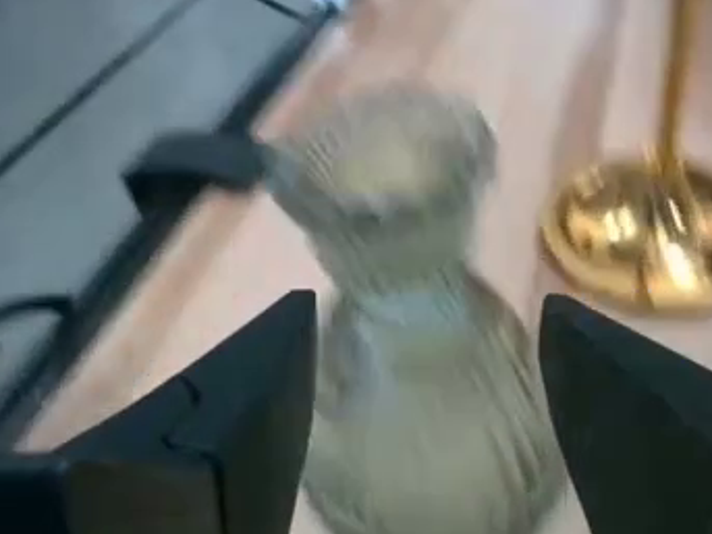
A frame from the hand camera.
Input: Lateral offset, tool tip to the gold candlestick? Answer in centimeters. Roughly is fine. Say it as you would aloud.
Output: seven centimetres right
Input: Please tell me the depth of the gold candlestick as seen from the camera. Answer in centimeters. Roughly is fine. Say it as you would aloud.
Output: nineteen centimetres
